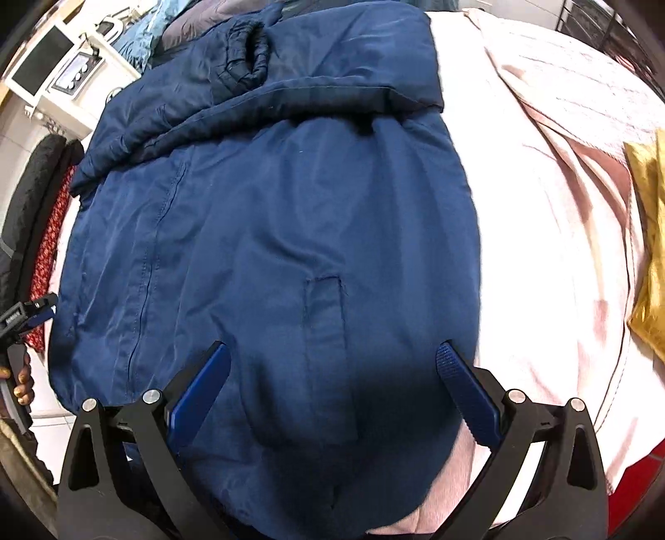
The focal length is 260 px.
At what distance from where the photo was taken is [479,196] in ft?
0.581

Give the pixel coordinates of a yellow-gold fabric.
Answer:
(648, 258)

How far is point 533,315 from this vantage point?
14.5 centimetres

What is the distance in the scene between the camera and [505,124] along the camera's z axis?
0.610ft

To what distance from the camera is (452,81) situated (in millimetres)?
213

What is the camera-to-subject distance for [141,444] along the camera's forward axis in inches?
1.60

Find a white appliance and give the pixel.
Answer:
(62, 79)

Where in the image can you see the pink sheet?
[561, 249]
